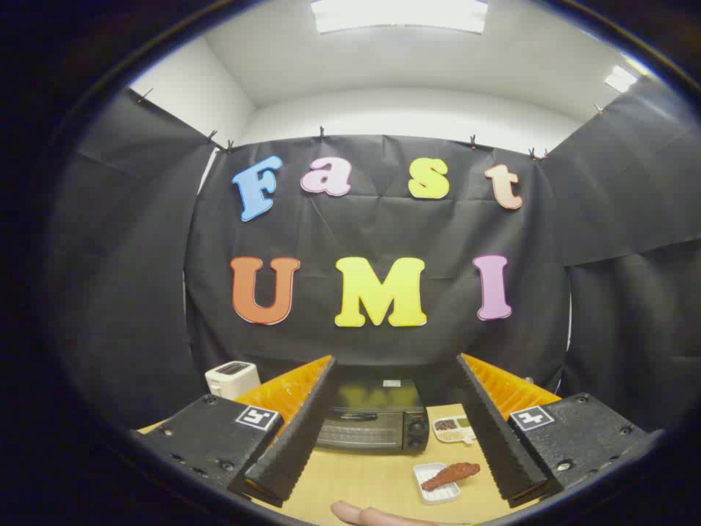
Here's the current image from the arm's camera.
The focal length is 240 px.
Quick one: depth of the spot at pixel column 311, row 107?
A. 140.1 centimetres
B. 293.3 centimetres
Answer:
A. 140.1 centimetres
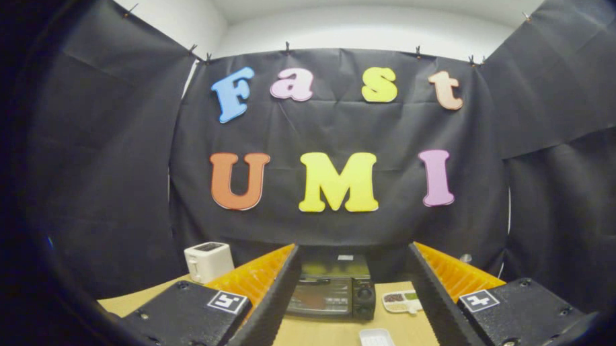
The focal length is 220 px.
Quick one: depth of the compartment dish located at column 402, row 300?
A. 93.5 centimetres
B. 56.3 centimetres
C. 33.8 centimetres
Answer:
B. 56.3 centimetres
